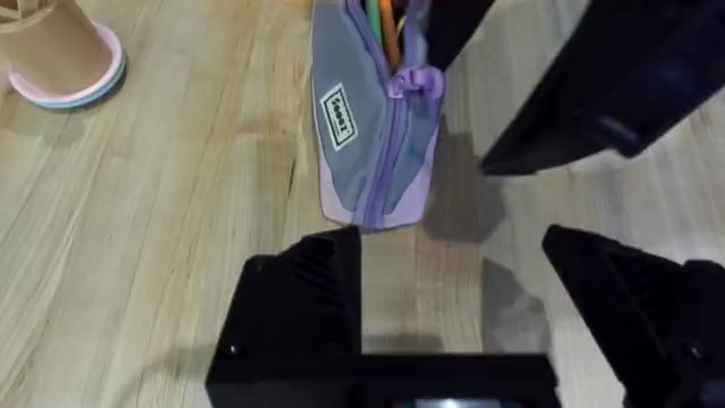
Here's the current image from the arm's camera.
Of the bag at (374,126) and pixel (523,90), the shallower in depth is the bag at (374,126).
The distance of the bag at (374,126) from pixel (637,67) is about 13.4 cm.
distance from pixel (523,90) to pixel (708,244) is roughly 17.8 cm
